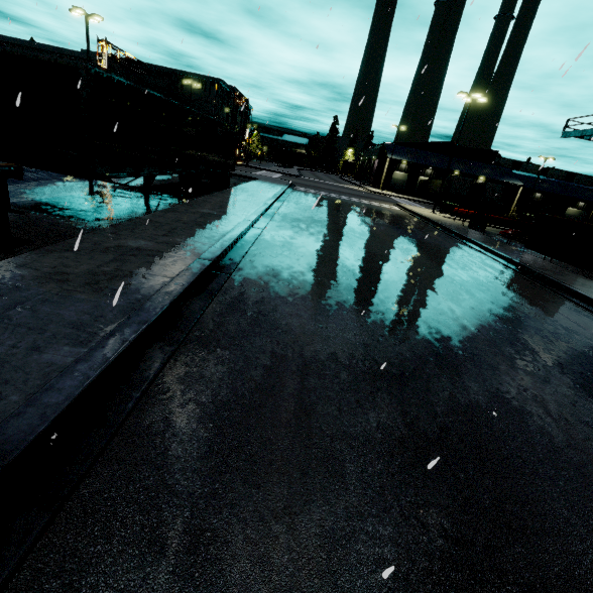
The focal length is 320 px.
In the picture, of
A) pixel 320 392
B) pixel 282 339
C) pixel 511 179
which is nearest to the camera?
pixel 320 392

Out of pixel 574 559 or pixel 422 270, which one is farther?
pixel 422 270

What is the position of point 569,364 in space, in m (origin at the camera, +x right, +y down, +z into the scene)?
(5.23, 1.30, 6.14)

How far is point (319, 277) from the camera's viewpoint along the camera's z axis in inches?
318

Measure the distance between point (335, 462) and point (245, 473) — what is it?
874 mm

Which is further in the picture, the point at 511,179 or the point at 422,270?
the point at 511,179

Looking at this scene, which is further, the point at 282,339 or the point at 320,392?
the point at 282,339

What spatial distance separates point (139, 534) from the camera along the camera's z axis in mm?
2303

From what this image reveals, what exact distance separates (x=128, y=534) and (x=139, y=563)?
220 mm

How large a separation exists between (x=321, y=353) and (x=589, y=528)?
129 inches

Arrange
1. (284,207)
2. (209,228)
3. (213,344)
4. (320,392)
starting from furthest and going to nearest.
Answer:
(284,207) → (209,228) → (213,344) → (320,392)

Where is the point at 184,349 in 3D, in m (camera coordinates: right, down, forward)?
(-1.51, 0.71, 4.35)

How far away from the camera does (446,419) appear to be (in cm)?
403

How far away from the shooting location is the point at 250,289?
659cm

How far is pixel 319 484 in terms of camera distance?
290 centimetres

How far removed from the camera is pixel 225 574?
85.7 inches

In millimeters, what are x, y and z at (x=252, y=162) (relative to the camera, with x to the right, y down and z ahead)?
(-8936, -27331, 65763)

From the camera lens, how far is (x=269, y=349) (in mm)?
4731

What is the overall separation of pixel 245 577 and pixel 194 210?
36.0 feet

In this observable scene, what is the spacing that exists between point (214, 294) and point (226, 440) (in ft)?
10.5

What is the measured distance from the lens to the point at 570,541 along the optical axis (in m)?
2.84

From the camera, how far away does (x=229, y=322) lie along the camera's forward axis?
5.24 m

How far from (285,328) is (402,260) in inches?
295
